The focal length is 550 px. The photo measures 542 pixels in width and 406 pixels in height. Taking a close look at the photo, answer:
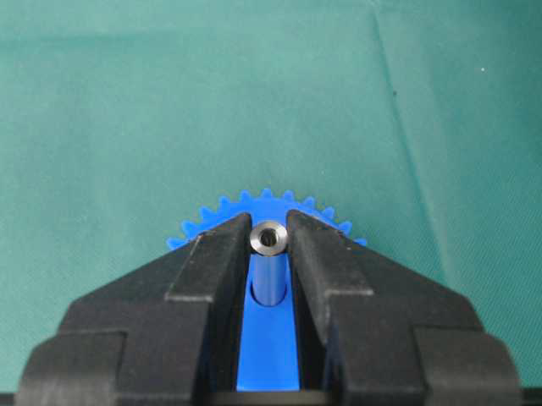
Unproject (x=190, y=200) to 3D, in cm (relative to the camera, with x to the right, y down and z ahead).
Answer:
(-3.5, -0.5, 25.1)

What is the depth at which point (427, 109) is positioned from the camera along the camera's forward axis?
0.890 feet

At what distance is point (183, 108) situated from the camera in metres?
0.273

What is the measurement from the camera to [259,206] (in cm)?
22.3

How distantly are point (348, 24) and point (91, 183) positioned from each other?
15.4cm

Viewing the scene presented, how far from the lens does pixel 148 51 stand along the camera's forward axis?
0.285 metres

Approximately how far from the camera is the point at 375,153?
0.862 ft

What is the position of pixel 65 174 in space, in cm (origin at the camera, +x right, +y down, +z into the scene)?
(-9.5, -1.7, 25.9)

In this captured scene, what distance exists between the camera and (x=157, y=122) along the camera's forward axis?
0.270m

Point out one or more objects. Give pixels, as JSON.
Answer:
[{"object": "shaft", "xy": [271, 270]}]

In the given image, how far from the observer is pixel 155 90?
0.909 feet

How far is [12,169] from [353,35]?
0.598 feet

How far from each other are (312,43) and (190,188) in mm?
102

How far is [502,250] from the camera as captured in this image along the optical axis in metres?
0.242

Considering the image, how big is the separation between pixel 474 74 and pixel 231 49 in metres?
0.124
